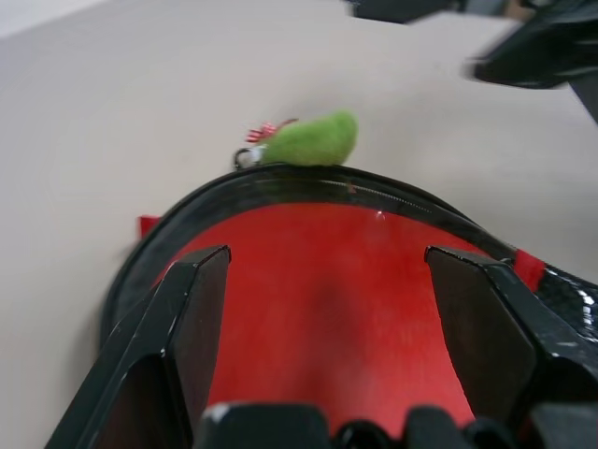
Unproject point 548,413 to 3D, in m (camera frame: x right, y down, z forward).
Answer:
(0.038, 0.028, 0.054)

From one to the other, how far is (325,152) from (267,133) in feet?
0.22

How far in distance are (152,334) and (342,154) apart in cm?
17.3

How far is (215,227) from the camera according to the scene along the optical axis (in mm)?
187

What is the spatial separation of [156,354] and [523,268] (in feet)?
0.55

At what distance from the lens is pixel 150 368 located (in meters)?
0.06

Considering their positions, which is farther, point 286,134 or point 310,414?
point 286,134

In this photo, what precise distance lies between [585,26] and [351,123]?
0.370 feet

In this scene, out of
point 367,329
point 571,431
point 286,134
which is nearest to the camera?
point 571,431

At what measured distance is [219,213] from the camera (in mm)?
192

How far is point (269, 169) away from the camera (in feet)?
0.69

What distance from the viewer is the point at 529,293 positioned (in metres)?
0.07

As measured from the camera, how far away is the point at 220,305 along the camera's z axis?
91mm

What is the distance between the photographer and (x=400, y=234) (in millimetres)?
199

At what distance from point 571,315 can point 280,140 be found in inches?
6.56

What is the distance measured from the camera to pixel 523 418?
6.0 centimetres

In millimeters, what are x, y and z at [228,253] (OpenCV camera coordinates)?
(-19, 7, 103)

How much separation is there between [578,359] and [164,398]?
6.8cm

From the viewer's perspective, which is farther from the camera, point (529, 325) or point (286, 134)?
point (286, 134)

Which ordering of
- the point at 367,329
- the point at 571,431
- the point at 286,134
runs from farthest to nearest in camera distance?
the point at 286,134 → the point at 367,329 → the point at 571,431

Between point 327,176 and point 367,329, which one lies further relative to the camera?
point 327,176

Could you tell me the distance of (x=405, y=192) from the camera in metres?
0.21

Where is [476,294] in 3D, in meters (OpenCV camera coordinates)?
(0.038, 0.014, 0.076)
